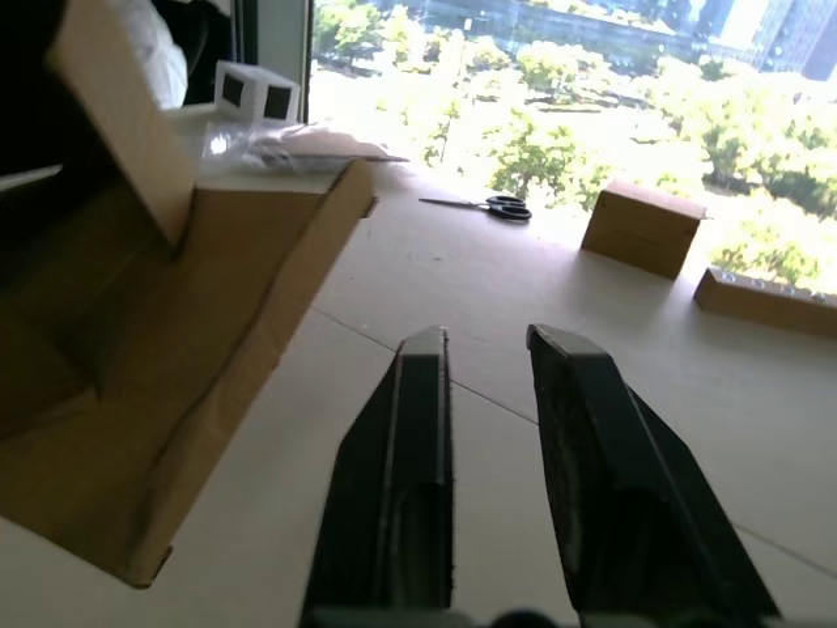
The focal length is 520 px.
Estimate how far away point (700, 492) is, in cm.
6.4
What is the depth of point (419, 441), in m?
0.066
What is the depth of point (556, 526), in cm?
7.7
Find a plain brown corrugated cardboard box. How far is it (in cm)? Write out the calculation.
Location: (644, 228)
Edges: (593, 209), (691, 244)
Size in pixels = √((691 − 593)² + (244 − 209)²) = 104 px
Real size ≈ 9.8 cm
Distance from the camera = focal length × real size ÷ size in pixels = 520 × 9.8 ÷ 104 = 49.0 cm
